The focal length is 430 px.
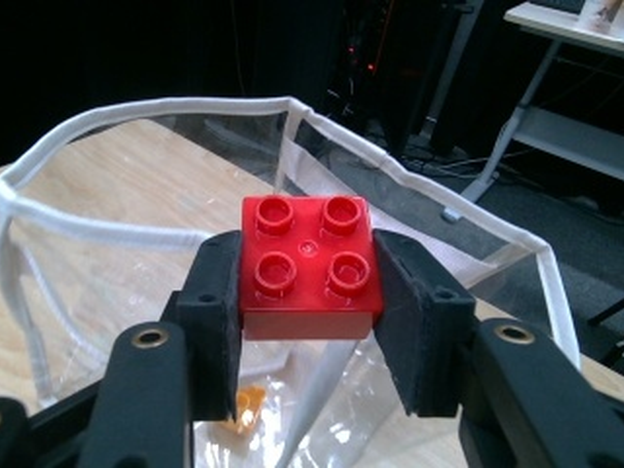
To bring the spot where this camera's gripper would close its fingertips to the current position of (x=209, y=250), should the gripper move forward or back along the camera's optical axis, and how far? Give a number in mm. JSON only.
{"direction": "back", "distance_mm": 21}

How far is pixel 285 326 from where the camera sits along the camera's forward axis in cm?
9.7

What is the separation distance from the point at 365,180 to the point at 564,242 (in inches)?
67.94

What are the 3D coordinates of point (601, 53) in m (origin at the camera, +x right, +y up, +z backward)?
(1.043, 0.655, -1.634)

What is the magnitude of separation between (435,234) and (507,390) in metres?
0.249

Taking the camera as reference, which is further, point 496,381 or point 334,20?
point 334,20

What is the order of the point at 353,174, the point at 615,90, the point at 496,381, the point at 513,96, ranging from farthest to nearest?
the point at 513,96, the point at 615,90, the point at 353,174, the point at 496,381

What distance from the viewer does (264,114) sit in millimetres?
285

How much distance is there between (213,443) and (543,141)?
6.030 ft

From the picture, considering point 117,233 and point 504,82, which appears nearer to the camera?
point 117,233

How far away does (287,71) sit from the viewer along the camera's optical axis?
1.546 m

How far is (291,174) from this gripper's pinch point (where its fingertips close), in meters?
0.216

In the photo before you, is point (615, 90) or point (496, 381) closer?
point (496, 381)

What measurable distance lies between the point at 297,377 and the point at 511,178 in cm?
208.3

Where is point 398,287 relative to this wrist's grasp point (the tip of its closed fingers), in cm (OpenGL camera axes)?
(1.9, -0.4, 2.6)

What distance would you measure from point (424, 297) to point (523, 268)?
0.237m

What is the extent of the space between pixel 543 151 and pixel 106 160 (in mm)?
1930

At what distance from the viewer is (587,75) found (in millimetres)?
1702

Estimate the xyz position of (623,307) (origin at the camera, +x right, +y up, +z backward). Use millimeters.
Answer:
(830, -197, -1216)

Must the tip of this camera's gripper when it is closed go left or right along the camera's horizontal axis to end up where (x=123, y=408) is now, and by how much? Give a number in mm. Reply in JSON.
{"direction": "left", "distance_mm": 22}

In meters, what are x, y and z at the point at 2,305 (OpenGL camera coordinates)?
(-0.279, -0.064, -0.356)

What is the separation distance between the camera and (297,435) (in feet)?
0.569

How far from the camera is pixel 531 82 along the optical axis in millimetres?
1665

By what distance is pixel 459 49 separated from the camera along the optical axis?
188.9 centimetres

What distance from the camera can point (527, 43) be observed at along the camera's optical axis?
5.640 ft

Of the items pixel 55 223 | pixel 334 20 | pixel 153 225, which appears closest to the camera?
pixel 55 223

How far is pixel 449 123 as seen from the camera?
2.044 m
